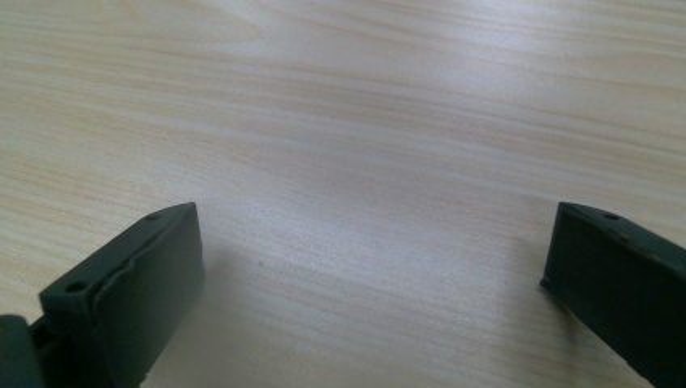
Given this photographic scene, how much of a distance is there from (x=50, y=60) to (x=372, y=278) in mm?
157

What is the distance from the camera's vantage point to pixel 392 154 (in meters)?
0.13

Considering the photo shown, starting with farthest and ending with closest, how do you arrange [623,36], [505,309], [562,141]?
[623,36] → [562,141] → [505,309]

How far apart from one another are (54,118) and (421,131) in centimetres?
13.7

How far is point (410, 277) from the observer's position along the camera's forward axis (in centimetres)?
10.8

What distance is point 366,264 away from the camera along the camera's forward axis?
0.11 m

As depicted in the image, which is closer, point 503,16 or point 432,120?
point 432,120

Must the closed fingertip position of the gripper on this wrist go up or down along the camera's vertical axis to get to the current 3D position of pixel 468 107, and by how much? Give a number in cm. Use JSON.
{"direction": "up", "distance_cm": 4.0}

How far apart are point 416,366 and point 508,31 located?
140 mm

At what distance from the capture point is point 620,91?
0.14 metres

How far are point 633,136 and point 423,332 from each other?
0.353 feet

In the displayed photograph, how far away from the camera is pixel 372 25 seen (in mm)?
153

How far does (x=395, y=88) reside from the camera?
13.8 cm

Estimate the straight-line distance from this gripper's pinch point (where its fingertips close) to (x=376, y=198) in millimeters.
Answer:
9

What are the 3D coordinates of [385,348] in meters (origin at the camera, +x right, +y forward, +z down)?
(0.012, 0.100, 0.044)

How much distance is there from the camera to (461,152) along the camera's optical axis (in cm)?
12.7

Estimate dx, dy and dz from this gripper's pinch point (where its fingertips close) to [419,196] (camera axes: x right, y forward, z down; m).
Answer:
(0.017, 0.007, -0.006)

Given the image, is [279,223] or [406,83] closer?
[279,223]

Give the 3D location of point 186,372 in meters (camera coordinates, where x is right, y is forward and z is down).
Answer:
(-0.043, 0.098, 0.050)

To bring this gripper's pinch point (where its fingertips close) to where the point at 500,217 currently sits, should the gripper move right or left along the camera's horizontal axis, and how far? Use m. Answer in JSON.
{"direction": "right", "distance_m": 0.044}

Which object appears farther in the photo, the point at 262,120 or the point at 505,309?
the point at 262,120

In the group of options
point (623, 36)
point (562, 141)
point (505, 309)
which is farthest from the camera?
point (623, 36)

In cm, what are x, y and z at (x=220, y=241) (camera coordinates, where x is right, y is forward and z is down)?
(-3.9, 11.3, 1.5)

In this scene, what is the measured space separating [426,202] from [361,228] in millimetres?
24

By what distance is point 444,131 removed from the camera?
0.427 feet

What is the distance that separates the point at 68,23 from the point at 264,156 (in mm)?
114

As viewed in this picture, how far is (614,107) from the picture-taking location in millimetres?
134
